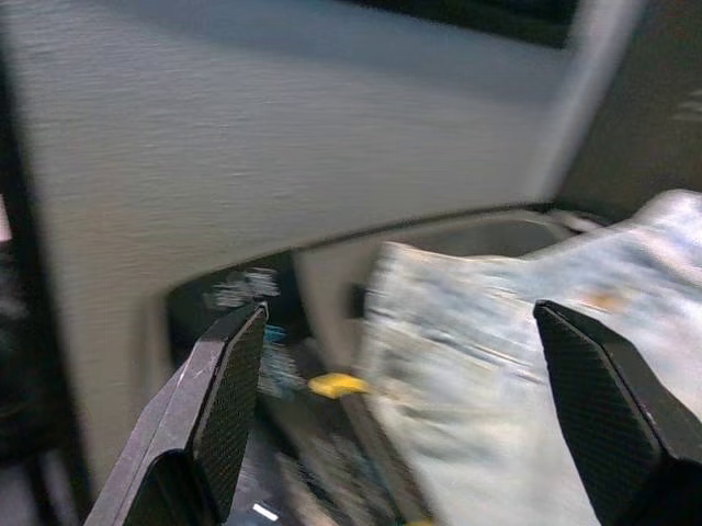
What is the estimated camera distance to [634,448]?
71 mm

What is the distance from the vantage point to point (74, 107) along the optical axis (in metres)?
0.363

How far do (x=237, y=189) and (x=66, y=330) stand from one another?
226 mm

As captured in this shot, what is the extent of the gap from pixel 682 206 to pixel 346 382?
24.5cm

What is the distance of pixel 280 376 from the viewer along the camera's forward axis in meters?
0.228

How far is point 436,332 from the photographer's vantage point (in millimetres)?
336

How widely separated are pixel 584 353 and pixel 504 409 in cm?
21.6

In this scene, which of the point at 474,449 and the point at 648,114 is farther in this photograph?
the point at 648,114

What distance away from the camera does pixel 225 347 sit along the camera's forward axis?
0.085 metres

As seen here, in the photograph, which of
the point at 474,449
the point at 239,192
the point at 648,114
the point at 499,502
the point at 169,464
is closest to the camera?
the point at 169,464

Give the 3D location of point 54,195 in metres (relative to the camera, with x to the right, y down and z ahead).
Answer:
(-0.261, -0.055, 0.389)

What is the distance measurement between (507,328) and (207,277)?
0.221 metres

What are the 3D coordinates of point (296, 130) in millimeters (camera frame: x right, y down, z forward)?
(-57, -131, 457)

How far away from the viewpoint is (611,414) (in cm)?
7.8

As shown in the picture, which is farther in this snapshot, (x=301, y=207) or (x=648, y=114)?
(x=301, y=207)

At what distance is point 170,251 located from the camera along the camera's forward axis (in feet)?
1.490

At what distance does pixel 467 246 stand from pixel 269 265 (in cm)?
19.2

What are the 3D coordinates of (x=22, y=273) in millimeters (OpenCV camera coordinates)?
(-303, 14, 407)

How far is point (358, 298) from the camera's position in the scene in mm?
328

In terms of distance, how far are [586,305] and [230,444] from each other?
0.886ft

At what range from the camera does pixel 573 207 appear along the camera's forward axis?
0.435m

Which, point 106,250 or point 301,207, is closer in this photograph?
point 106,250

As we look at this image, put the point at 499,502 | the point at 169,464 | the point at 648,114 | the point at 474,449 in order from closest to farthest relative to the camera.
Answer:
1. the point at 169,464
2. the point at 499,502
3. the point at 474,449
4. the point at 648,114
